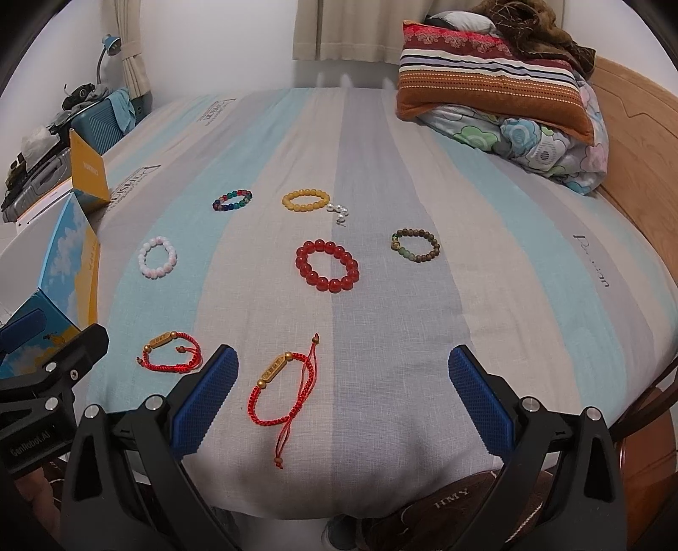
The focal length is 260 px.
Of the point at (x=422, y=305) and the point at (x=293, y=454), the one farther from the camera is the point at (x=422, y=305).
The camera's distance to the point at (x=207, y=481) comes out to 0.145 metres.
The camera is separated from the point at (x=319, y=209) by 0.379 metres.
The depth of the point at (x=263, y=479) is 0.155 metres.
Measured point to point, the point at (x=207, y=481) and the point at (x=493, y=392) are 0.224 metres apart.
